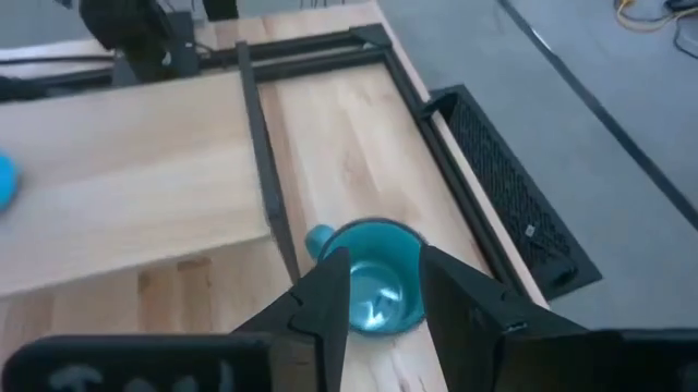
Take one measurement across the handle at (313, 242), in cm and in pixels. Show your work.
Physical size: about 3.8 cm
Edge pixels: (308, 252), (324, 225)
Apparent size = sqrt((324 - 308)^2 + (252 - 225)^2) = 31 px
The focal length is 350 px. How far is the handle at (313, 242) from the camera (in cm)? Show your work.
Depth = focal length * physical size / apparent size = 350 * 3.8 / 31 = 42.9 cm
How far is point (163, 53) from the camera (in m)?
0.469
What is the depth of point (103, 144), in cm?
31.8
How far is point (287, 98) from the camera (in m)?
0.557
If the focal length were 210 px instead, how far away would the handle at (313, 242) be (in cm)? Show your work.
Depth = focal length * physical size / apparent size = 210 * 3.8 / 31 = 25.7 cm
